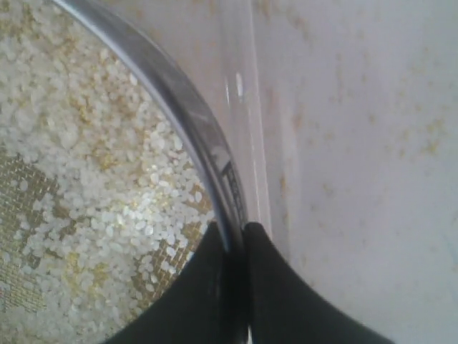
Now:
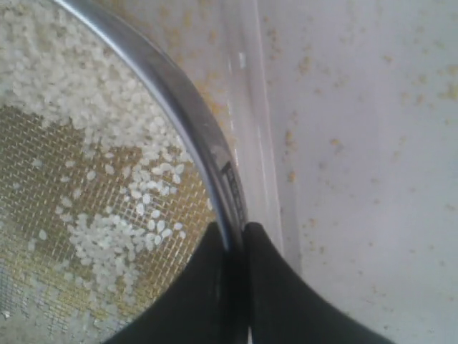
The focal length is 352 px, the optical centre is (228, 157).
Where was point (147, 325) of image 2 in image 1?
on the gripper
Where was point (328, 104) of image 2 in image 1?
[320, 152]
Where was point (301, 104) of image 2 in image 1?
[295, 151]
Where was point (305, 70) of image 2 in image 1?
[298, 121]
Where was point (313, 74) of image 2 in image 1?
[306, 125]
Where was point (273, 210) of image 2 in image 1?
hidden
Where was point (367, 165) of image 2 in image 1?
[355, 208]
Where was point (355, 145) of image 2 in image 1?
[344, 190]
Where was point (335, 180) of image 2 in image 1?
[326, 221]
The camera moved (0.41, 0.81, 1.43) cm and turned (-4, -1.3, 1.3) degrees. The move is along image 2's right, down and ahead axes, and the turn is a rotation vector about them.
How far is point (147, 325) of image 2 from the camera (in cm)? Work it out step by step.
Match in image 1: it moves with the camera, so can't triangulate
Depth ≈ 6.5 cm
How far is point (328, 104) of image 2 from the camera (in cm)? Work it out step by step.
Match in image 1: (320, 152)
Lens distortion: small
With the camera's turn undone = (320, 152) rotated by (4, 1.3, -1.3) degrees = (329, 125)
Shift in y = 125 - 104 = 21 px
Pixels from centre = 125 - 157 = -32 px
Depth = (focal length · move down - pixels from centre · move ahead) / shift = (352 · 0.81 - (-32) · 1.43) / 21 = (285.12 - (-45.76)) / 21 = 330.88 / 21 = 15.8 cm
